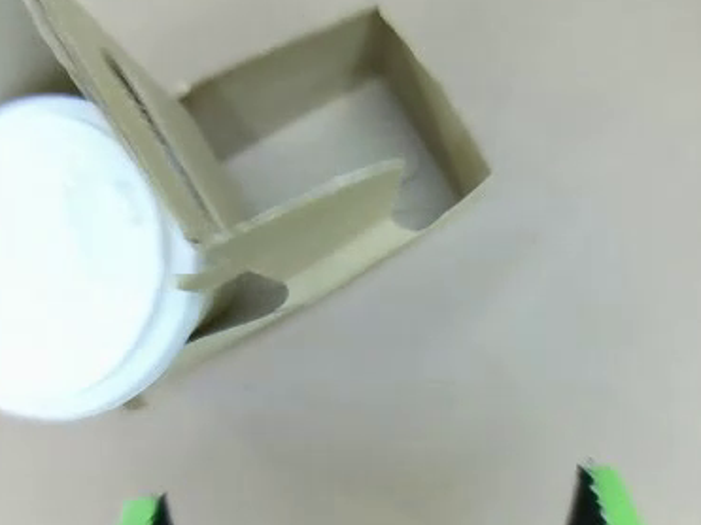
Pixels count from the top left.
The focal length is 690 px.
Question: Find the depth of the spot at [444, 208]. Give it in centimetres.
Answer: 34.7 centimetres

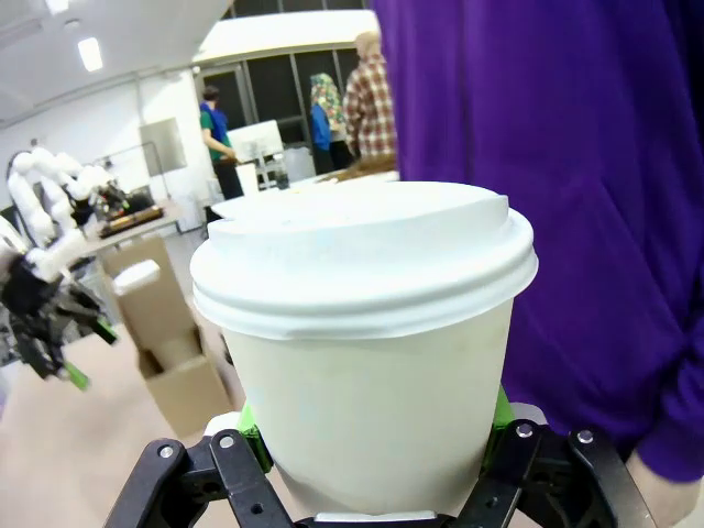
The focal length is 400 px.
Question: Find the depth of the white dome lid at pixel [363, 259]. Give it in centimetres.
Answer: 6.5 centimetres

